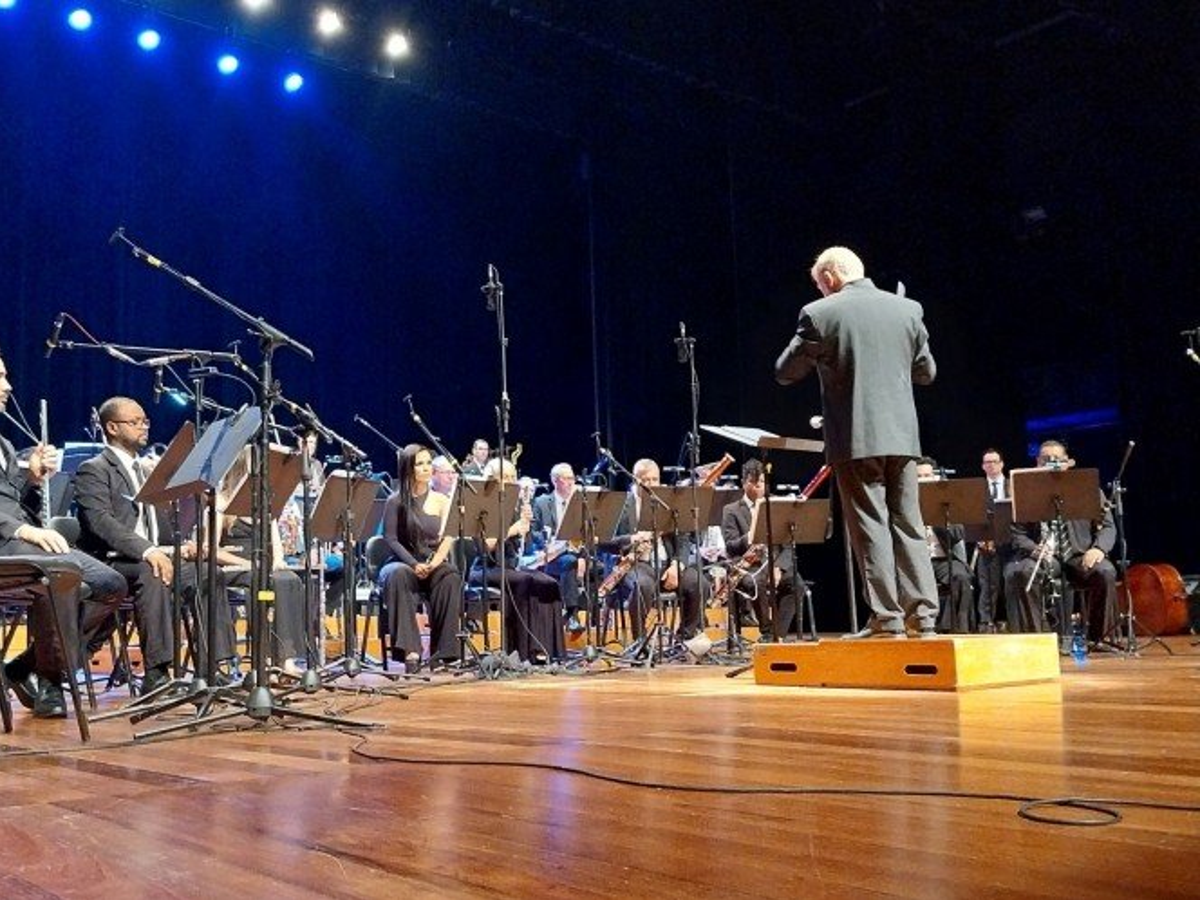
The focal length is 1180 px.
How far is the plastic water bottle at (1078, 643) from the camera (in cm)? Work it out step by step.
Opposite edges: (1077, 620), (1079, 667)
Actual span: about 27.1 cm
Span in the image = sqrt((1079 - 1077)^2 + (667 - 620)^2) = 47 px
Distance = focal length * actual span / span in the image = 1180 * 27.1 / 47 = 680.4 cm
